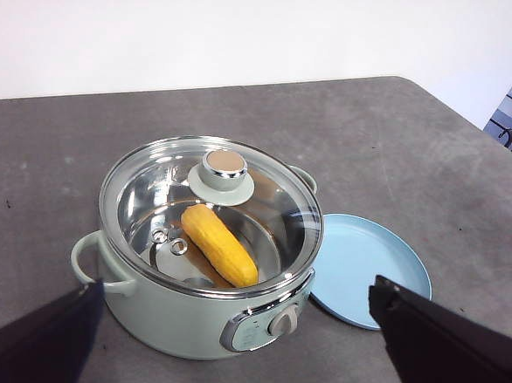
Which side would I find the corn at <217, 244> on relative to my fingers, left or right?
left
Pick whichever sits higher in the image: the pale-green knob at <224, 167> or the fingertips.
the pale-green knob at <224, 167>
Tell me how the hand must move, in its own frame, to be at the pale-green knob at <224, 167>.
left: 14 millimeters / down: 24 millimeters / forward: 261 millimeters
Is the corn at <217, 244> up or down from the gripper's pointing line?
down
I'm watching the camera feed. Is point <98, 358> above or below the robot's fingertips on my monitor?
below
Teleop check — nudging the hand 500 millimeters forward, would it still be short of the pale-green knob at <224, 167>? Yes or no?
no
